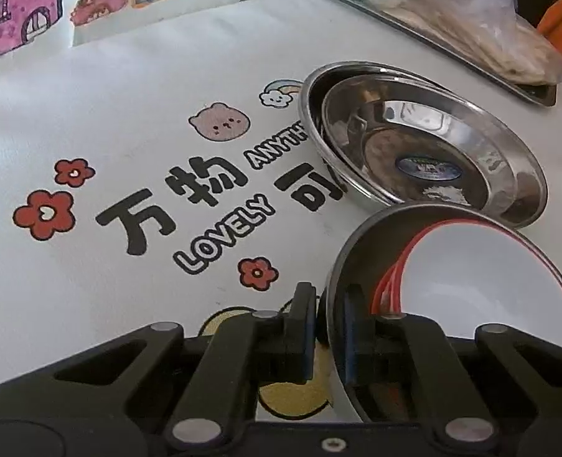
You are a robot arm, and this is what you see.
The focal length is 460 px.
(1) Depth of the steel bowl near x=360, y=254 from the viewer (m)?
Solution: Roughly 0.159 meters from the viewpoint.
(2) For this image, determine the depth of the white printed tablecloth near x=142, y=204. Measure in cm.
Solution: About 22.6 centimeters.
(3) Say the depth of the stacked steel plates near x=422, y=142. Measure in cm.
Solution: Close to 31.2 centimeters.
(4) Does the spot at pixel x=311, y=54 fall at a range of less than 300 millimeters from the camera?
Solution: no
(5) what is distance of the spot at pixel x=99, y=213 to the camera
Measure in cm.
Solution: Roughly 21.4 centimeters.
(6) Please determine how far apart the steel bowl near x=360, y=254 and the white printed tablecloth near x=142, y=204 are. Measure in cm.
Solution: Approximately 11.9 centimeters.
